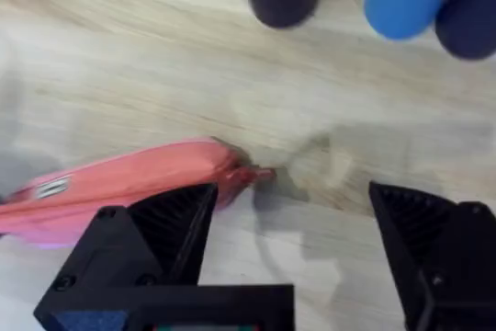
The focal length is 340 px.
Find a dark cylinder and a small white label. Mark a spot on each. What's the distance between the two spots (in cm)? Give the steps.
Dark cylinder: pixel (281, 14), depth ≈ 32.9 cm
Small white label: pixel (55, 187), depth ≈ 31.8 cm
Difference across the image ≈ 27.2 cm
Depth difference = 32.9 − 31.8 = 1.1 cm
Straight-line distance = √(difference across the image² + depth difference²) = √(27.2² + 1.1²) = 27.2 cm
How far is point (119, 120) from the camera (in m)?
0.374
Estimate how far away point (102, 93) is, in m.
0.376
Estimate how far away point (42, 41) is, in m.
0.382
